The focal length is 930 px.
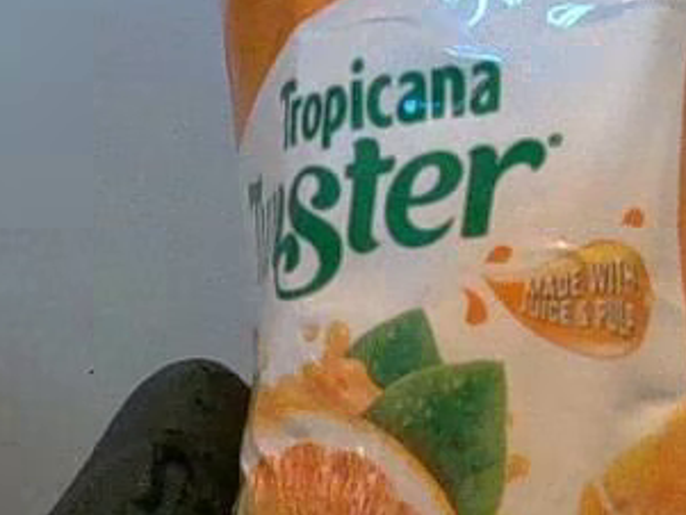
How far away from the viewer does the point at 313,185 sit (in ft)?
0.238

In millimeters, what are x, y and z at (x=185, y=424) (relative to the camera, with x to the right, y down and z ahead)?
(-13, 14, 79)

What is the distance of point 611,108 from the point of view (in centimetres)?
6.7

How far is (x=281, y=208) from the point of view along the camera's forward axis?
2.94 inches

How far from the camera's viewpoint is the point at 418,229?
0.068 m

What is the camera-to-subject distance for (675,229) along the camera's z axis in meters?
0.067

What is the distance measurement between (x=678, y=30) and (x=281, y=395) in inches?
1.58

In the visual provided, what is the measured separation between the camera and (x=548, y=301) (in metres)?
0.065

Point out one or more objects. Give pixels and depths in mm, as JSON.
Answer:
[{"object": "plastic juice bottle", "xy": [513, 363], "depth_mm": 64}]

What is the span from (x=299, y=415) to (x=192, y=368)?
2.2 cm

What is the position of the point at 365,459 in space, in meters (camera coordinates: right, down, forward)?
(0.002, 0.015, 0.066)

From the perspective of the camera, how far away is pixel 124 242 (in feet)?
1.694

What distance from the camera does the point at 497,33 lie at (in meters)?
0.069
